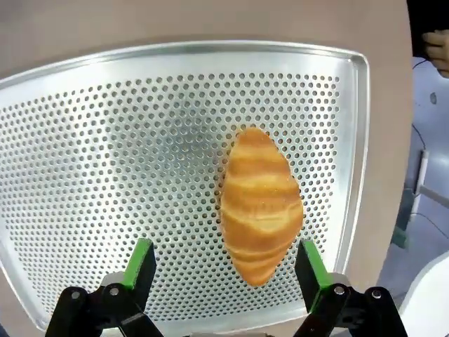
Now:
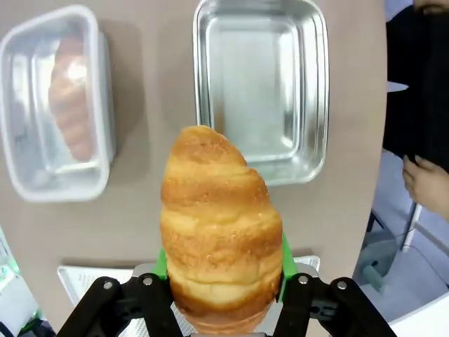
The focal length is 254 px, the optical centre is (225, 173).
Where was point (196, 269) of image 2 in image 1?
moved
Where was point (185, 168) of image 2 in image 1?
moved
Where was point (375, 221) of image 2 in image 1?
hidden
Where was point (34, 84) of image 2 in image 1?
out of view
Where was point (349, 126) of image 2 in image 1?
out of view
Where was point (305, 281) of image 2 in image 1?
on the gripper
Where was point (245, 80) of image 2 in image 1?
out of view
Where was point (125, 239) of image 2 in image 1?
[52, 20]
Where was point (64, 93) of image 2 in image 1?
out of view
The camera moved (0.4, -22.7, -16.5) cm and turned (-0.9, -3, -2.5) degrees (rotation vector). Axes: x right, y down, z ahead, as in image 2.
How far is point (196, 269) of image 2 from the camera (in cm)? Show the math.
Match in image 1: it moved, so can't triangulate
Depth by eye ≈ 9.5 cm
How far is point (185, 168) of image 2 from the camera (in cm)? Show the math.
Match in image 1: it moved, so can't triangulate
Depth by eye ≈ 10.1 cm
